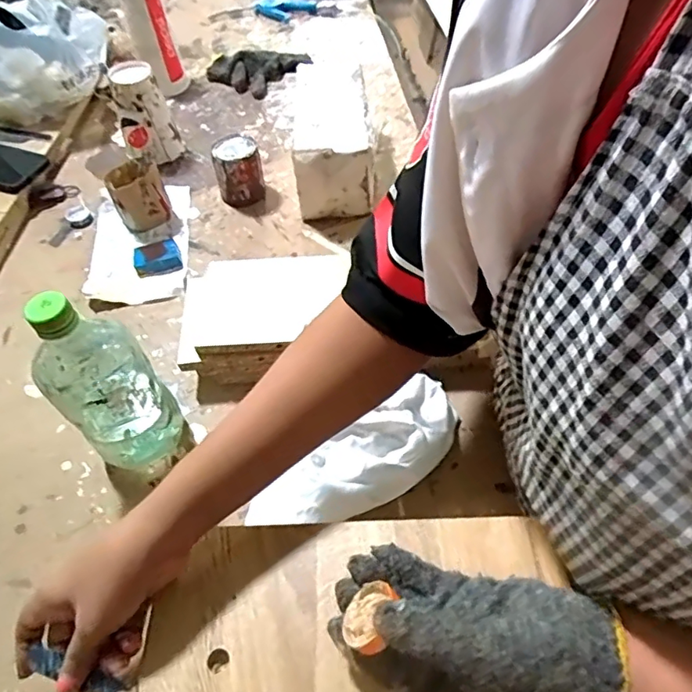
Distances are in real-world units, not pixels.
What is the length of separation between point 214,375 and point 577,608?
1.309ft

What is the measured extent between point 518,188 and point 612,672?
254 millimetres

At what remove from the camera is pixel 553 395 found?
258 mm

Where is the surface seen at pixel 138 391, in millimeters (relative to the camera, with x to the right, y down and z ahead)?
(-175, 39, 448)

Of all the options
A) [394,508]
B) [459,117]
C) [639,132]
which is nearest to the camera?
[639,132]

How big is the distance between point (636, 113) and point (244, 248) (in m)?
0.57

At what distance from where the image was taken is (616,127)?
0.657 ft

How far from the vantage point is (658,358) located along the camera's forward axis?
0.686 ft

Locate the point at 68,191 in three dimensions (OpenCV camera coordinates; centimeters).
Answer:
(-43.1, -24.0, 82.2)

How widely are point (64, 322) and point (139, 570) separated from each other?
18.2 cm

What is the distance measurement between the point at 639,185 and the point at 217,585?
36.7 centimetres

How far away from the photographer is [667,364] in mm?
206

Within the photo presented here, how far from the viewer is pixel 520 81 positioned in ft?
0.69

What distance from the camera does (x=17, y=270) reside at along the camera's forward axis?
27.62 inches

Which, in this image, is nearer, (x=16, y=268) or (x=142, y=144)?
(x=16, y=268)

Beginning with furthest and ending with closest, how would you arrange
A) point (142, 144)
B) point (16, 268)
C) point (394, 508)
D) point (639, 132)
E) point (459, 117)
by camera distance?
point (142, 144) > point (16, 268) > point (394, 508) > point (459, 117) > point (639, 132)

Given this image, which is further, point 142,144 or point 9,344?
point 142,144

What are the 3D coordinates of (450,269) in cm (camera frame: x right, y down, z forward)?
(6.1, -4.5, 30.9)

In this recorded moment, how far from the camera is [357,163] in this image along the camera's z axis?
25.94 inches

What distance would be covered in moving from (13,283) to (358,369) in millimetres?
542

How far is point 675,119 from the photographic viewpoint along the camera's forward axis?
0.593 ft

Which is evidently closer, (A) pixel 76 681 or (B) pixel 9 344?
(A) pixel 76 681

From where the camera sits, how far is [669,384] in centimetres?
20.6
